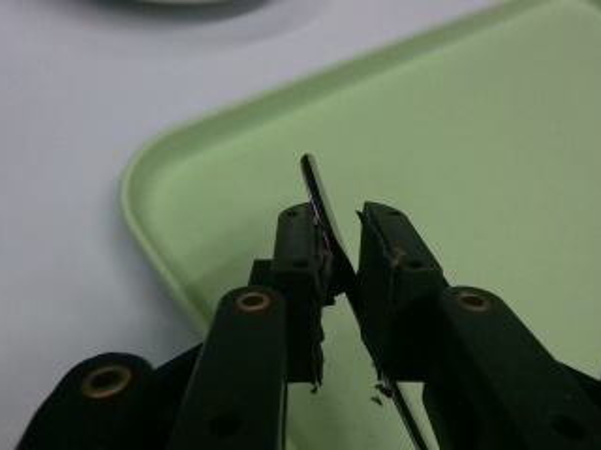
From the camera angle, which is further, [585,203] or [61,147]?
[585,203]

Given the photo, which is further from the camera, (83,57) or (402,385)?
(83,57)

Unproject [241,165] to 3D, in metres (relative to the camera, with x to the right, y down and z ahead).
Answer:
(-0.024, -0.024, 0.167)

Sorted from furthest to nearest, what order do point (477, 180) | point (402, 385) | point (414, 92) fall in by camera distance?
point (414, 92) → point (477, 180) → point (402, 385)

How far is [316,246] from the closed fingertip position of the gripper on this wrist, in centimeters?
2.5

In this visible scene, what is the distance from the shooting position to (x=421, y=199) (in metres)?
0.17

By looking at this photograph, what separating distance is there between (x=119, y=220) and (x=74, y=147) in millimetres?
42

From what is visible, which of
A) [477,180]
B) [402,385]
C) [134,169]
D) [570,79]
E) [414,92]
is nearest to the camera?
[402,385]

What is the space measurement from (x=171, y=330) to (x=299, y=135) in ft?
0.32

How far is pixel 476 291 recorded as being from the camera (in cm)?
7.5

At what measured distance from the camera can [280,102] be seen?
0.605 ft

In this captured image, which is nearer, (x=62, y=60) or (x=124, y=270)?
(x=124, y=270)

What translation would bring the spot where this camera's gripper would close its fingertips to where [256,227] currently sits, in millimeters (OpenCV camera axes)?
(-26, -7, 39)

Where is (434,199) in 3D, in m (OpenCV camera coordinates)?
(0.058, -0.011, 0.176)

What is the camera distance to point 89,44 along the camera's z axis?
0.20 meters

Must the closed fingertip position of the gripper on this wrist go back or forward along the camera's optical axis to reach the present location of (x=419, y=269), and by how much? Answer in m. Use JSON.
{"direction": "back", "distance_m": 0.038}

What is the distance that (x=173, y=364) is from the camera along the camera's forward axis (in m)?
0.07

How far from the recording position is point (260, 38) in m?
0.23

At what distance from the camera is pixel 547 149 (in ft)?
0.68

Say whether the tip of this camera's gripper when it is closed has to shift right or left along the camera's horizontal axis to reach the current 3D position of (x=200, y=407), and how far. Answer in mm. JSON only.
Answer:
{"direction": "left", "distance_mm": 22}

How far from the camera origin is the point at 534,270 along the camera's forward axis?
0.16m

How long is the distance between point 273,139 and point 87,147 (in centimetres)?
7.7

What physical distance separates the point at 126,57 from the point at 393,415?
7.73 inches

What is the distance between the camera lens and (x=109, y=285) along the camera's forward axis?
13.6 cm

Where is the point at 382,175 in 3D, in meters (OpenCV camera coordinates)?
(0.036, -0.022, 0.178)

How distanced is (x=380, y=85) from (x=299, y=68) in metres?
0.04

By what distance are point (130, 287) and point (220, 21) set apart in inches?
6.45
